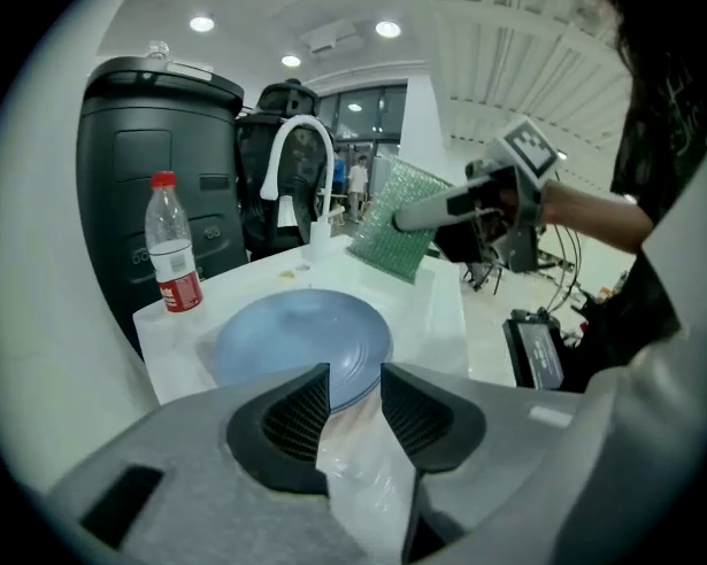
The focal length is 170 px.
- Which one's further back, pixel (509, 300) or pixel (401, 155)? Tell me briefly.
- Pixel (401, 155), I'd say.
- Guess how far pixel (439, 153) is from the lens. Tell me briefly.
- 3.91 m, roughly.
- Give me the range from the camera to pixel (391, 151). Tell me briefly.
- The camera is 4.61 m from pixel (391, 151).
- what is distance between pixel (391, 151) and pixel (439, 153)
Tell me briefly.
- Straight line: 1.51 m.
